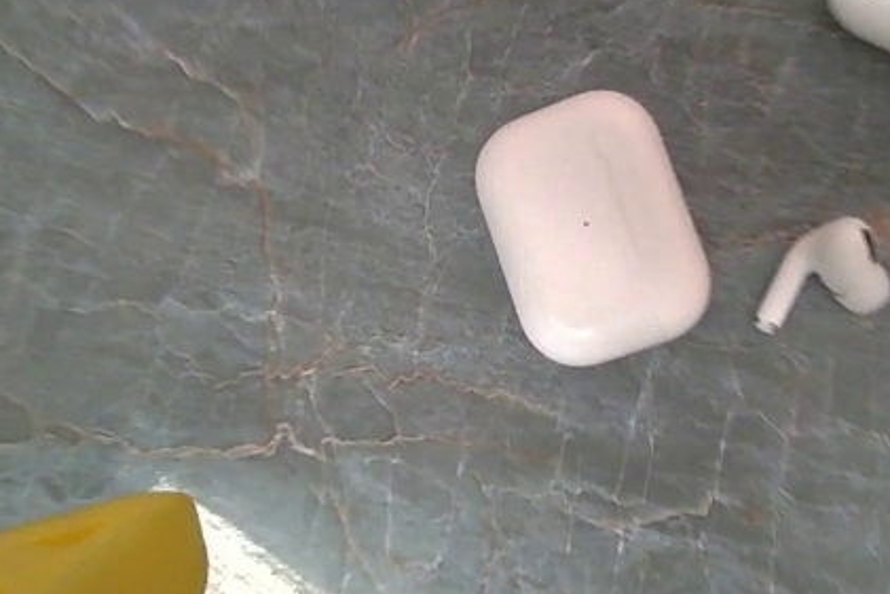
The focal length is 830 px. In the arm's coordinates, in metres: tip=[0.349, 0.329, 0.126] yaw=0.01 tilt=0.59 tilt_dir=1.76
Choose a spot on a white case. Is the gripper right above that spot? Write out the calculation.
White case: pixel (595, 229)
Where the gripper would land: (620, 423)
Offset right in the picture ~ -0.005 m
Offset up in the picture ~ 0.044 m
Picture right, in the arm's axes = (cos(yaw), sin(yaw)) = (cos(0.01), sin(0.01)) = (1.000, 0.010)
Picture up, in the arm's axes = (-sin(yaw), cos(yaw)) = (-0.010, 1.000)
Move = offset right * picture right + offset up * picture up = -0.005 * (1.000, 0.010) + 0.044 * (-0.010, 1.000) = (-0.005, 0.044) m
New position = tip + move = (0.349, 0.329) + (-0.005, 0.044) = (0.344, 0.373) m
Length of the move = sqrt((-0.005)**2 + 0.044**2) = 0.044 m
Lined up (within 0.02 m)? 0.044 >= 0.02, so no
